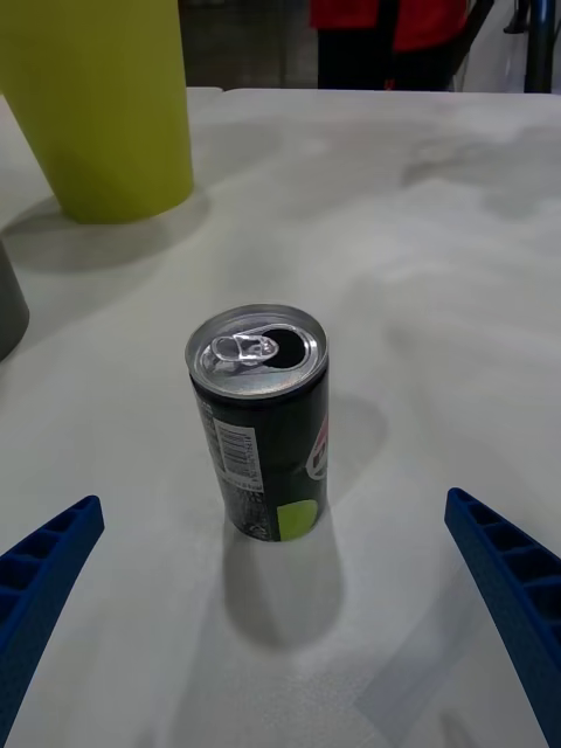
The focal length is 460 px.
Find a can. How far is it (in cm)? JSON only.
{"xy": [262, 390], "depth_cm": 15.4}
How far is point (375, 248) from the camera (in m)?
0.416
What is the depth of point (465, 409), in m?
0.274
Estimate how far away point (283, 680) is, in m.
0.180
